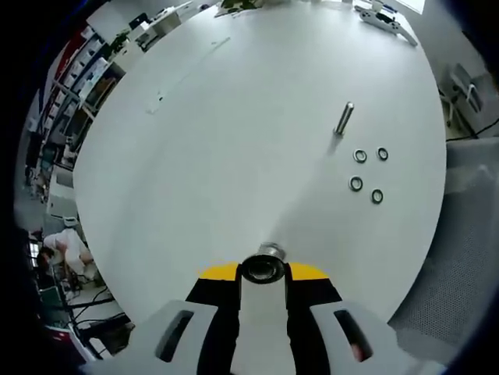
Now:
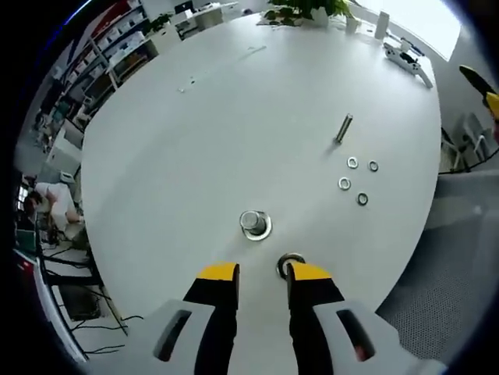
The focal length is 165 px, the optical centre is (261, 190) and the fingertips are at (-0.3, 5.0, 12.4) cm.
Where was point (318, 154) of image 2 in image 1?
[319, 152]
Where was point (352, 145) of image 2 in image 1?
[355, 134]
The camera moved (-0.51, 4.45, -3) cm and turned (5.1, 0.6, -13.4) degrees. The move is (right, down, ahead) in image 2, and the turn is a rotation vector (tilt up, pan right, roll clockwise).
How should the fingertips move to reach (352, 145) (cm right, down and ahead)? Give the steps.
In image 1: (355, 134)
Lens distortion: too large to triangulate
Estimated depth ≈ 23.7 cm
Right of the camera ≈ 15.2 cm
Down from the camera ≈ -7.4 cm
Offset = (right, down, depth) − fingertips = (15.2, -7.4, 23.7) − (-0.3, 5.0, 12.4) = (15.5, -12.4, 11.3) cm
Between the fingers? no
